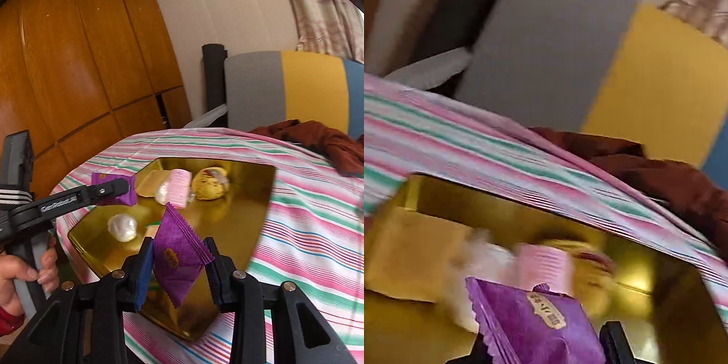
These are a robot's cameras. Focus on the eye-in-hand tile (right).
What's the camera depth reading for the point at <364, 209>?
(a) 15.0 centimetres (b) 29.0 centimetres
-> (b)
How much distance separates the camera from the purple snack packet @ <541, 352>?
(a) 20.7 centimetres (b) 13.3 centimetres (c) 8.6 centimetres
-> (c)
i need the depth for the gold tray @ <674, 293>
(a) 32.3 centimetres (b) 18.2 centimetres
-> (a)
